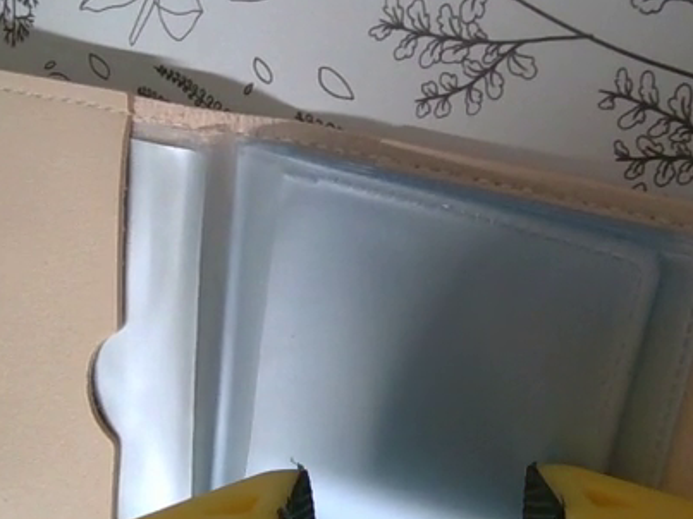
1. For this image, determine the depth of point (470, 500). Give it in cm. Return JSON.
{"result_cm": 10}
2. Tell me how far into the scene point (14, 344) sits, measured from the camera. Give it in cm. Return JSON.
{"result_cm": 14}
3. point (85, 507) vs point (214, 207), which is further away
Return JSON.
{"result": "point (85, 507)"}
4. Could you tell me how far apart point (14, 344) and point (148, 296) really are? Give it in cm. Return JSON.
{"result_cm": 3}
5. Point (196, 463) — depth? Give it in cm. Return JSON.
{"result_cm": 13}
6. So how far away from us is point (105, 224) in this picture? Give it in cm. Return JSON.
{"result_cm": 12}
